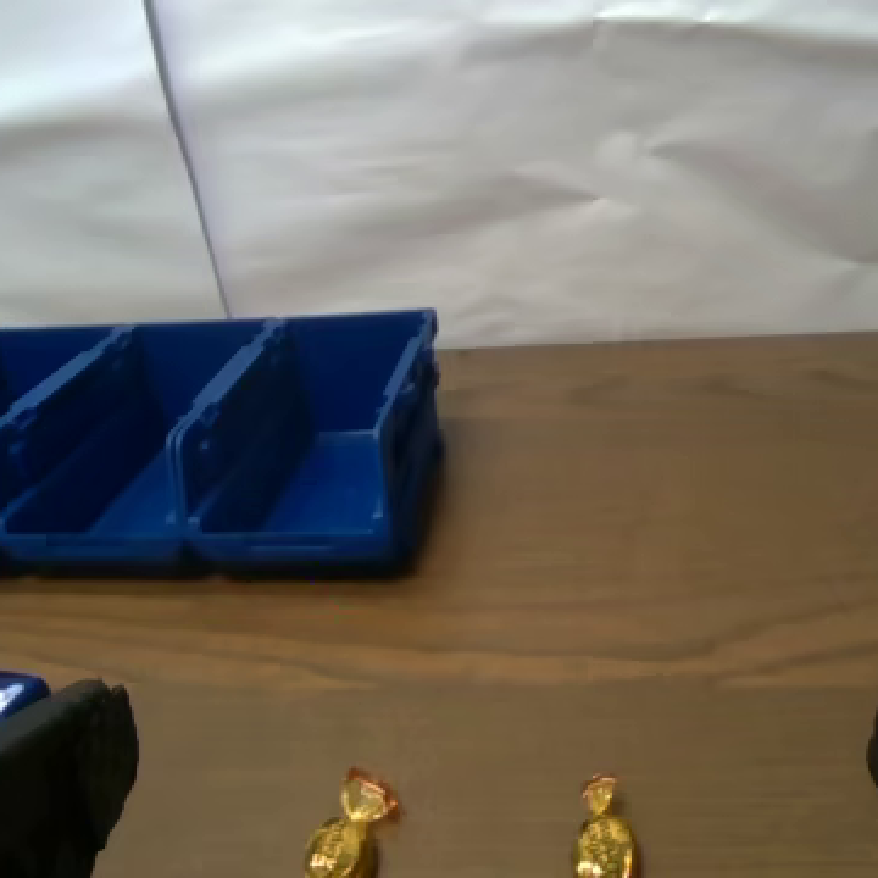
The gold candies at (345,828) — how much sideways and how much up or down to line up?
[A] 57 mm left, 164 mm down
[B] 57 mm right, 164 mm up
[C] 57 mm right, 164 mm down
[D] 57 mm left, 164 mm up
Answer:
[A] 57 mm left, 164 mm down
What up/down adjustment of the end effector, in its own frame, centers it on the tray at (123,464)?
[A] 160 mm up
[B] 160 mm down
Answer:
[B] 160 mm down
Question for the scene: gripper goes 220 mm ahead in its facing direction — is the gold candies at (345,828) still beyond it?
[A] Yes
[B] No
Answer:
[B] No
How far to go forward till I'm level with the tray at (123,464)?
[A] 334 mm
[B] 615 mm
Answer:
[A] 334 mm
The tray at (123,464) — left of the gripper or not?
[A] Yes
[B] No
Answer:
[A] Yes
